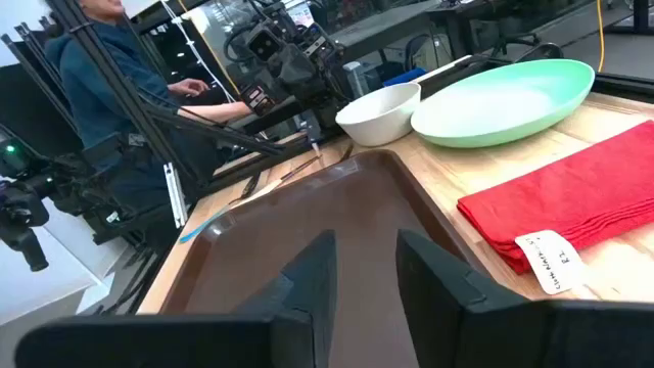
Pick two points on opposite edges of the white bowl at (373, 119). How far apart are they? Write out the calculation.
Physical span ≈ 13.6 cm
Opposite edges: (347, 131), (419, 101)
Span in pixels = √((419 − 347)² + (131 − 101)²) = 78 px
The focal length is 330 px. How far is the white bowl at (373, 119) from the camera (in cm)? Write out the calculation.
Depth = focal length × physical span ÷ span in pixels = 330 × 13.6 ÷ 78 = 57.5 cm
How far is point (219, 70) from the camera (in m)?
3.764
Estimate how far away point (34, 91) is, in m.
2.341
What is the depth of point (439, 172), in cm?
45.3
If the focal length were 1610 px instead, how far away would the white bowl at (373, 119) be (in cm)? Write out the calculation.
Depth = focal length × physical span ÷ span in pixels = 1610 × 13.6 ÷ 78 = 280.7 cm
